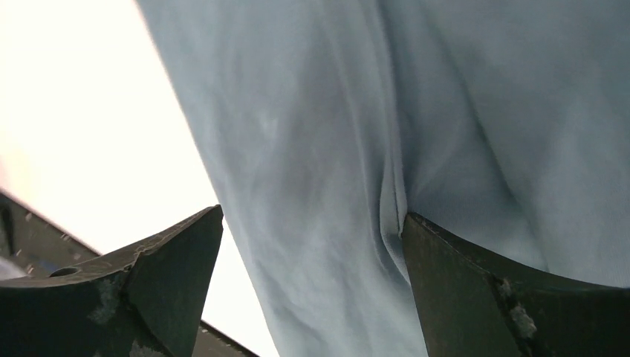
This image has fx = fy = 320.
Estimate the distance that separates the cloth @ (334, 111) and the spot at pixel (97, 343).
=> 4.4 inches
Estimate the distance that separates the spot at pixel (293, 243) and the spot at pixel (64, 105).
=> 7.9 inches
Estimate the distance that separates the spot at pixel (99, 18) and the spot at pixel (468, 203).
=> 8.8 inches
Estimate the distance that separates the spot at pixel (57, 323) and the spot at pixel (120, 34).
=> 7.2 inches
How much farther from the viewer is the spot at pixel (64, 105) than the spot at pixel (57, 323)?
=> 7.0 inches
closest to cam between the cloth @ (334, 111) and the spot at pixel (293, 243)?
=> The cloth @ (334, 111)
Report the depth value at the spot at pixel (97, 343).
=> 2.6 inches
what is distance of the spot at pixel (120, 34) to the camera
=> 7.3 inches
